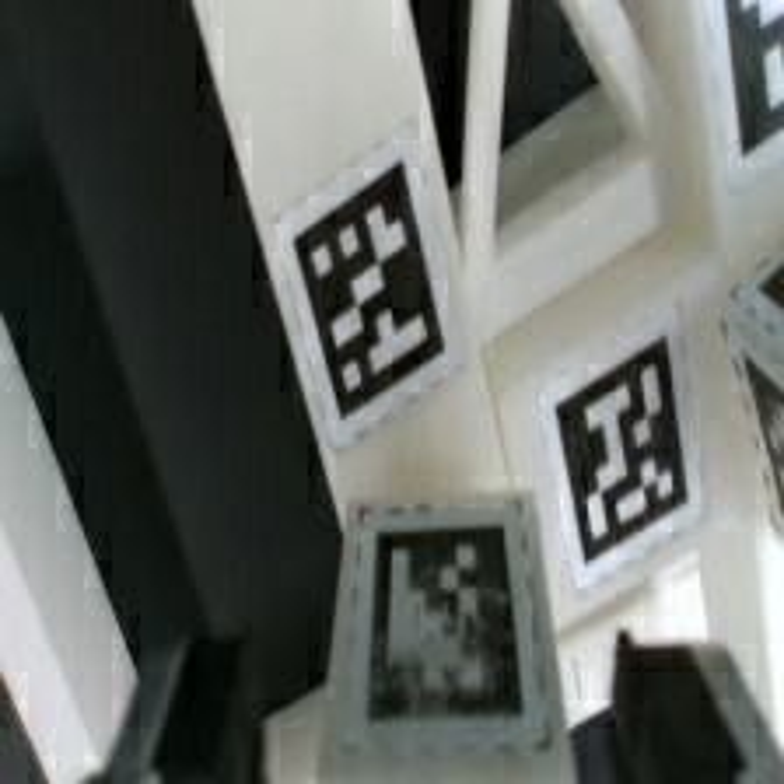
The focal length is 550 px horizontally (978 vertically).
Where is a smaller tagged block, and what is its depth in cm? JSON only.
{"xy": [362, 260], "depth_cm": 9.3}
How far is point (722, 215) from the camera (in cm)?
9.2
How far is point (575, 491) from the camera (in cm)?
10.3
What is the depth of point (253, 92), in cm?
8.7
